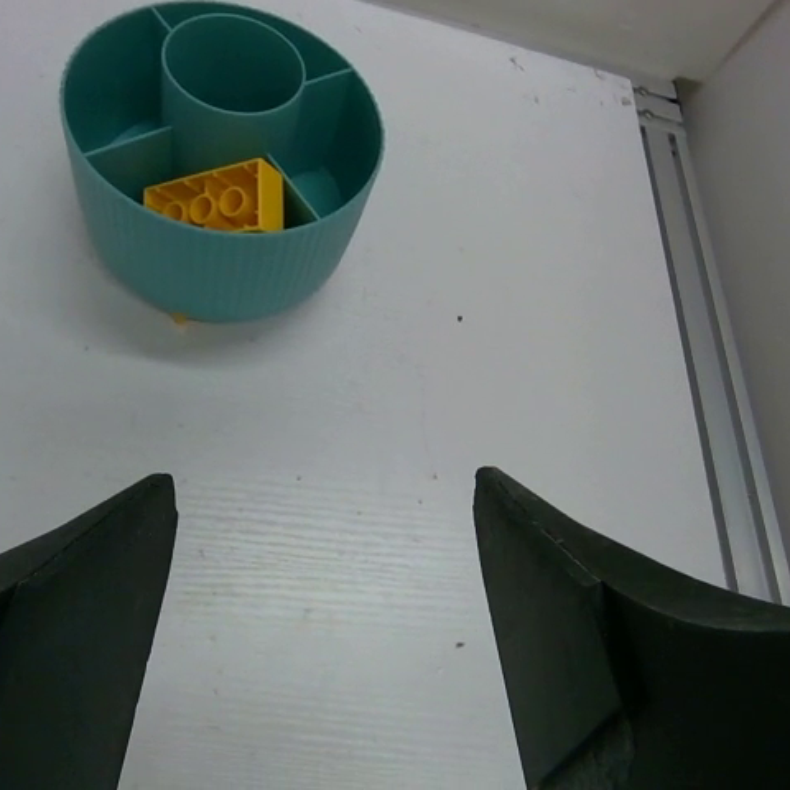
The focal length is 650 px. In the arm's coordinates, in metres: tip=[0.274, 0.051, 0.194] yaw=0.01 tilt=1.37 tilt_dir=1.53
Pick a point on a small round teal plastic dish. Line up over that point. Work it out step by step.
Small round teal plastic dish: pixel (181, 116)
Spot straight below the gripper: (253, 616)
Gap right in the image ~ -0.052 m
Gap up in the image ~ 0.183 m
Image right, in the arm's axes = (cos(yaw), sin(yaw)) = (cos(0.01), sin(0.01)) = (1.000, 0.010)
Image up, in the arm's axes = (-sin(yaw), cos(yaw)) = (-0.010, 1.000)
Move = gap right * image right + gap up * image up = -0.052 * (1.000, 0.010) + 0.183 * (-0.010, 1.000) = (-0.054, 0.182) m
New position = tip + move = (0.274, 0.051) + (-0.054, 0.182) = (0.220, 0.233) m
Length of the move = sqrt((-0.054)**2 + 0.182**2) = 0.190 m
Lined up to begin with (within 0.02 m)? 0.190 >= 0.02, so no
